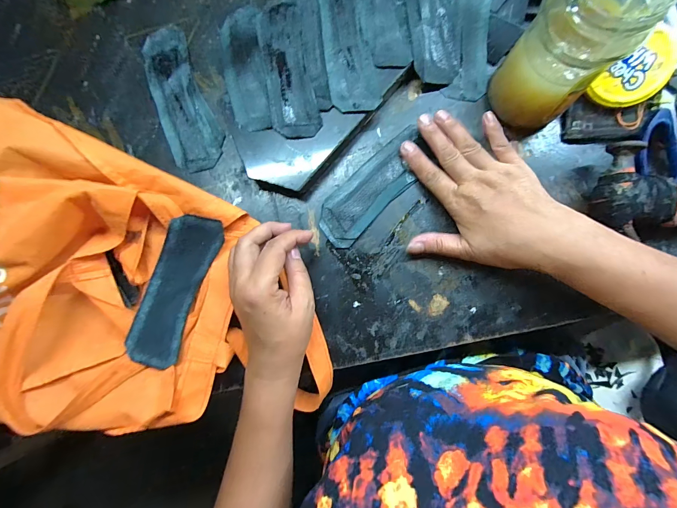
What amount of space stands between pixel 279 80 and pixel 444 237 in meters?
0.231

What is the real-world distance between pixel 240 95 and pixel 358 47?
13.1cm

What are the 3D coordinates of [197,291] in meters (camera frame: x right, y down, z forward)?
(-0.145, 0.039, 0.324)

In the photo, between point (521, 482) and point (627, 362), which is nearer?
point (521, 482)

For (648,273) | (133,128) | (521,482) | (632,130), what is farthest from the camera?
(133,128)

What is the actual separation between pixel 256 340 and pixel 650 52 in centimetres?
43.7

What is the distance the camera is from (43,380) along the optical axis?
0.932ft

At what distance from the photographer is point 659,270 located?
22.8cm

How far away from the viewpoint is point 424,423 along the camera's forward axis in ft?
0.806

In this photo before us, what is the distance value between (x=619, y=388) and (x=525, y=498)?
48.9 centimetres

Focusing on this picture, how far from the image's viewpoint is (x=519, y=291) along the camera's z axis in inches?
12.38

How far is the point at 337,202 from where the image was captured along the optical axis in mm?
327

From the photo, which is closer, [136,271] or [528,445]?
[528,445]

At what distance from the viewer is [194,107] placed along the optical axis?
34.8 cm

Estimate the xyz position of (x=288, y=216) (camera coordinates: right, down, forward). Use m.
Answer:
(-0.053, -0.040, 0.335)

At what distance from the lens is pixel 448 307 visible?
1.033 feet

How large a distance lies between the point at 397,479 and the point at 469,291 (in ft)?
0.604

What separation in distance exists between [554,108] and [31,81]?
0.561 metres

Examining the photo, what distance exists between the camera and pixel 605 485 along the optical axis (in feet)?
0.509

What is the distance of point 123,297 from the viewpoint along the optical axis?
12.63 inches

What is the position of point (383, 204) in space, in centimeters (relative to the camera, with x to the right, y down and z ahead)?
(4.8, -5.2, 32.5)

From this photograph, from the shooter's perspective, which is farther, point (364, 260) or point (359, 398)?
point (359, 398)

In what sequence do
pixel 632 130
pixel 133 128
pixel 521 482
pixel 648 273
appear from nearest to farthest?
pixel 521 482
pixel 648 273
pixel 632 130
pixel 133 128
